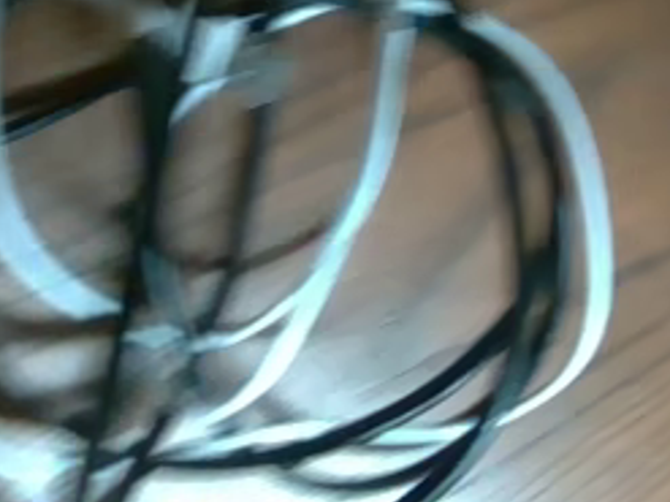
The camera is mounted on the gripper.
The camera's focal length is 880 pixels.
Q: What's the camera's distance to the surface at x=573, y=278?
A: 10in
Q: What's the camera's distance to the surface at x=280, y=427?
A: 9in
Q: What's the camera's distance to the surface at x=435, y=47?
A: 9in
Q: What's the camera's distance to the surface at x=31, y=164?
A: 8in
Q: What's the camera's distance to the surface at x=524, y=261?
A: 10in
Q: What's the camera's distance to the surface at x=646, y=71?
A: 10in
